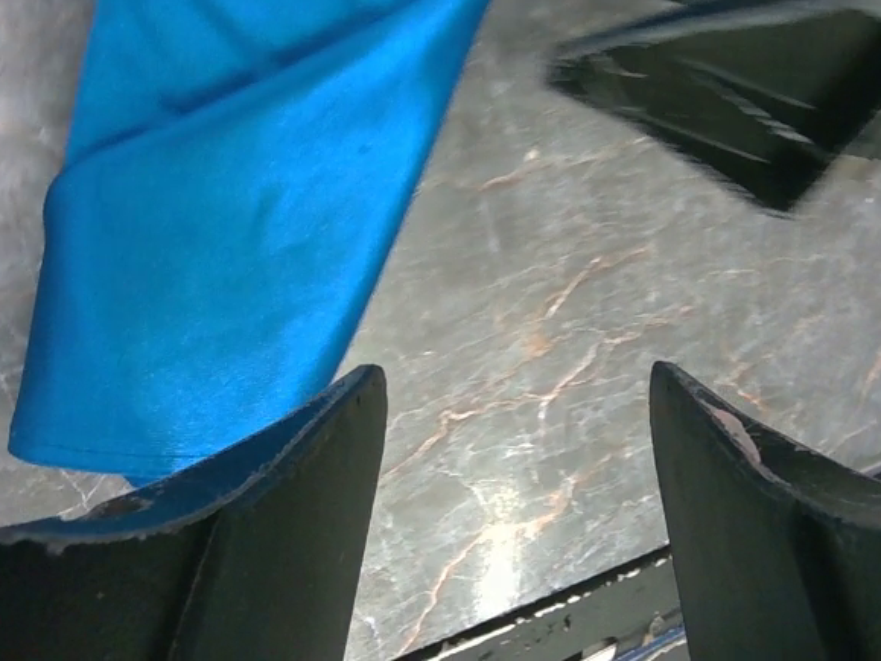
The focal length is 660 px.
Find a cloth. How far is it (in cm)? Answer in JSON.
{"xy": [282, 40], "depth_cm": 17.3}
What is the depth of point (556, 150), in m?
0.247
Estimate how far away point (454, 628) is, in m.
0.292
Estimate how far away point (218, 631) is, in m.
0.067
